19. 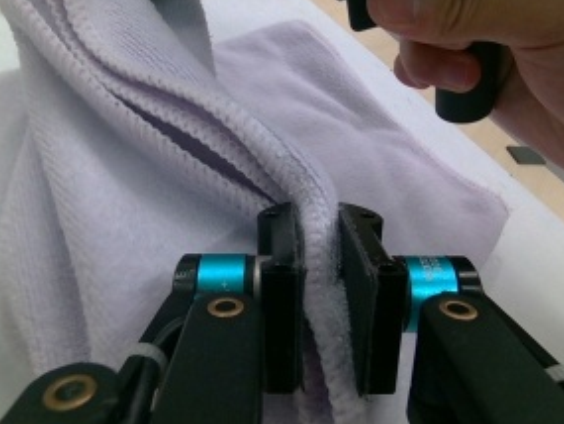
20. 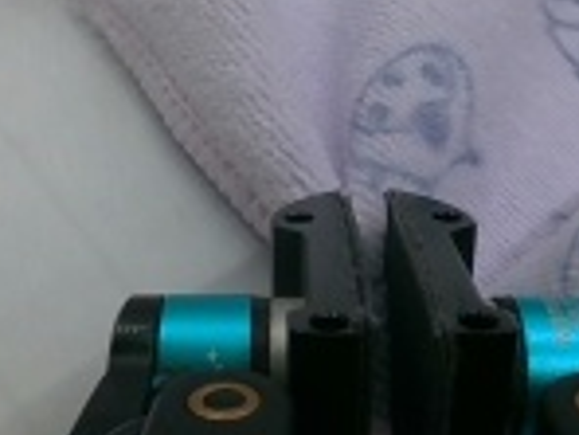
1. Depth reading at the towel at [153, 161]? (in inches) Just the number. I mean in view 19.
4.4
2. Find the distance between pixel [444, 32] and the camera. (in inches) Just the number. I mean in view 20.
5.3
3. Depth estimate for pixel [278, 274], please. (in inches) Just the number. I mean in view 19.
2.9
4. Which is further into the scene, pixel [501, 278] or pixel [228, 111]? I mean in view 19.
pixel [501, 278]
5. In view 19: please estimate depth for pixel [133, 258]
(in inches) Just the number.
3.7
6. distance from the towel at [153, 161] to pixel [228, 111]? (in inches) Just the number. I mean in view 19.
1.0
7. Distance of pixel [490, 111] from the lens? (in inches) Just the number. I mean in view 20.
4.9
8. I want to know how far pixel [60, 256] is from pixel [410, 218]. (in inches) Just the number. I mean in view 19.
6.9
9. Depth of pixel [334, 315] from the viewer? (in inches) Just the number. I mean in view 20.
3.0
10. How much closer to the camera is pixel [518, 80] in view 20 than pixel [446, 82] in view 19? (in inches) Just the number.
1.2
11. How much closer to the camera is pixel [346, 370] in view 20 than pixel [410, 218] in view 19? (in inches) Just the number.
6.1
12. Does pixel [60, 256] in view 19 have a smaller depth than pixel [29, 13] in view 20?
yes
